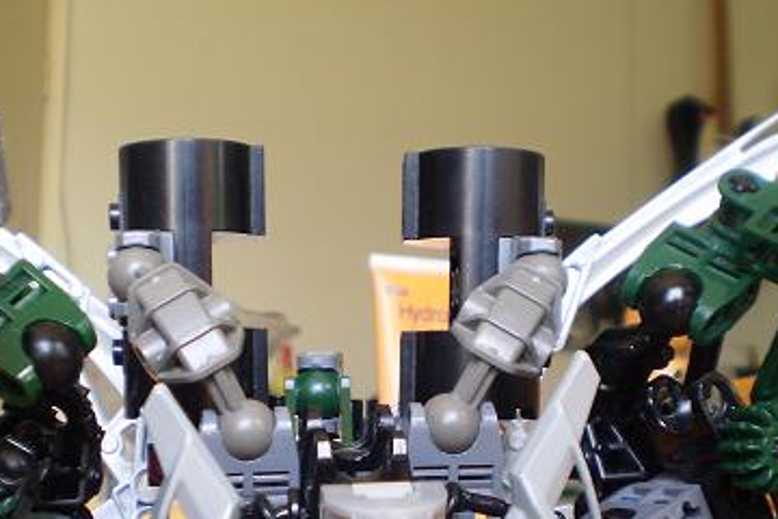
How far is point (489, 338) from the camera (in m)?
0.256
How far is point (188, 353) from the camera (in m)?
0.251
